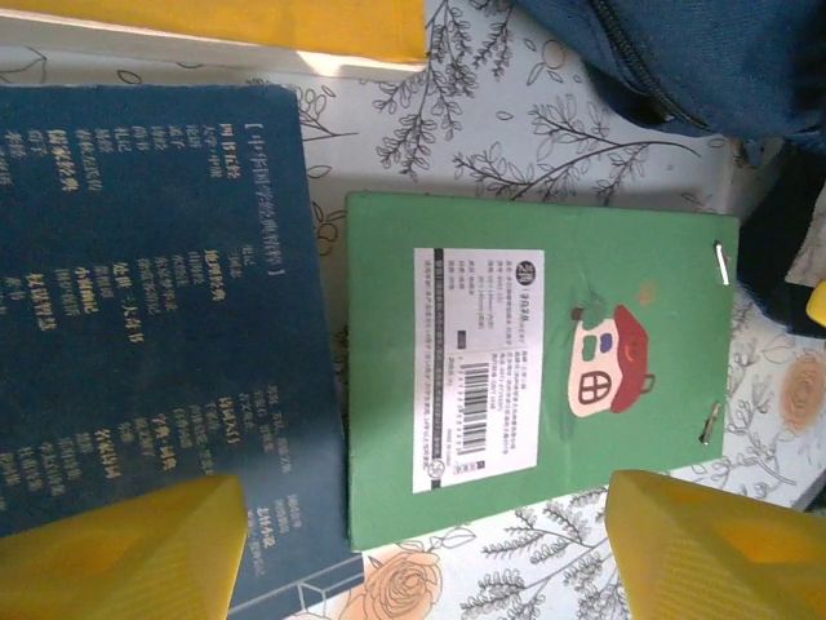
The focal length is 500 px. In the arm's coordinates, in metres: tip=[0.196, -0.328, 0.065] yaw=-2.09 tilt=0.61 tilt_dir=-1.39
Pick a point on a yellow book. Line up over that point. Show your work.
Yellow book: at (377, 29)
Spot straight below the gripper: (360, 442)
Error right in the picture ≈ 0.005 m
Error up in the picture ≈ 0.097 m
Picture right, in the arm's axes = (cos(yaw), sin(yaw)) = (cos(-2.09), sin(-2.09)) = (-0.496, -0.868)
Picture up, in the arm's axes = (-sin(yaw), cos(yaw)) = (0.868, -0.496)
Move = error right · picture right + error up · picture up = 0.005 · (-0.496, -0.868) + 0.097 · (0.868, -0.496) = (0.082, -0.052) m
New position = tip + move = (0.196, -0.328) + (0.082, -0.052) = (0.278, -0.380) m
Length of the move = √(0.082² + (-0.052)²) = 0.097 m
Lined up before moving (within 0.02 m)? 0.097 ≥ 0.02, so no
